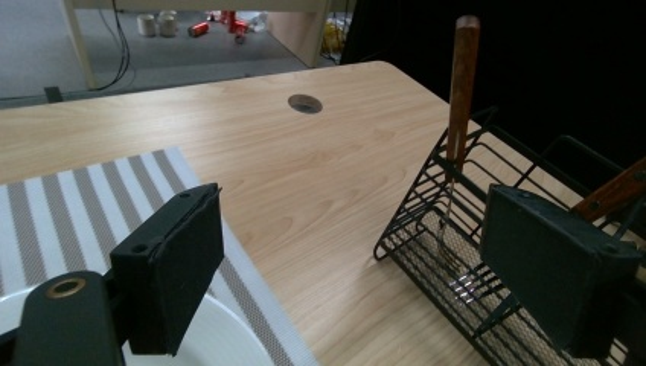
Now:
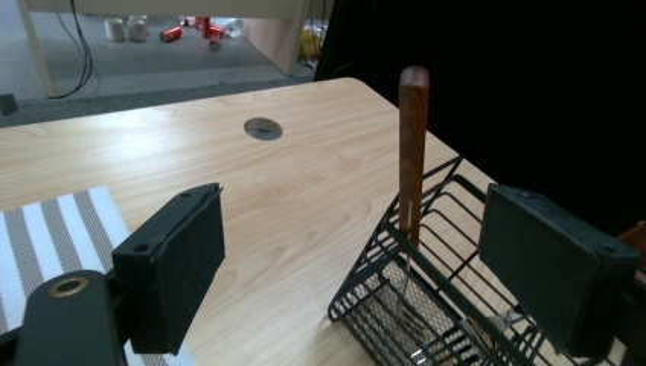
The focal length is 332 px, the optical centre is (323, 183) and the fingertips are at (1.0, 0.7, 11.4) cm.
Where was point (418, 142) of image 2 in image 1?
[468, 76]
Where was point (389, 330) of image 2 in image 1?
[432, 267]
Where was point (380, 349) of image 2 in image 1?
[427, 278]
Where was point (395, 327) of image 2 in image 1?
[436, 267]
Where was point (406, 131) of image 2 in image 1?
[459, 66]
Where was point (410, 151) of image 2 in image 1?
[462, 84]
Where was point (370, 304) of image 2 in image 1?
[413, 246]
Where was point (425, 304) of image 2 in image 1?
[464, 247]
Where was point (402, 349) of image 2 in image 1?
[442, 280]
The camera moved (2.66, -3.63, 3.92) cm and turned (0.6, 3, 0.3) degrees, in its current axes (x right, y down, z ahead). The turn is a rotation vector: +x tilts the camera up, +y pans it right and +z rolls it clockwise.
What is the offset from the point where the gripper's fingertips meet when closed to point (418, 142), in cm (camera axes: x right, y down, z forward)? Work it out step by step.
Match in image 1: (468, 76)
Lens distortion: small
With the camera's turn undone = (468, 76) rotated by (-0.6, -3, -0.3) degrees = (447, 81)
Shift in y = 81 - 142 = -61 px
Pixels from centre = 81 - 183 = -102 px
Depth = (focal length × move down - pixels from centre × move ahead) / shift = (332 × (-3.63) - (-102) × 3.92) / (-61) = (-1205.16 - (-399.84)) / (-61) = -805.32 / (-61) = 13.2 cm
Right of the camera = (x - centre x) × depth / focal length = (418 - 323) × 13.2 / 332 = 3.8 cm
Down from the camera = (y - centre y) × depth / focal length = (142 - 183) × 13.2 / 332 = -1.6 cm
From the fingertips = (right, down, depth) - fingertips = (3.8, -1.6, 13.2) - (1.0, 0.7, 11.4) = (2.8, -2.3, 1.8) cm
Would closing now pinch that exact spot? no
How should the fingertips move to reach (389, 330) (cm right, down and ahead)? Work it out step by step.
Match in image 1: (432, 267)
Lens distortion: small
With the camera's turn undone = (432, 267) rotated by (-0.6, -3, -0.3) degrees = (414, 269)
Shift in y = 269 - 330 = -61 px
Pixels from centre = 269 - 183 = 86 px
Depth = (focal length × move down - pixels from centre × move ahead) / shift = (332 × (-3.63) - 86 × 3.92) / (-61) = (-1205.16 - 337.12) / (-61) = -1542.28 / (-61) = 25.3 cm
Right of the camera = (x - centre x) × depth / focal length = (389 - 323) × 25.3 / 332 = 5.0 cm
Down from the camera = (y - centre y) × depth / focal length = (330 - 183) × 25.3 / 332 = 11.2 cm
From the fingertips = (right, down, depth) - fingertips = (5.0, 11.2, 25.3) - (1.0, 0.7, 11.4) = (4.0, 10.5, 13.9) cm
Would closing now pinch that exact spot? no
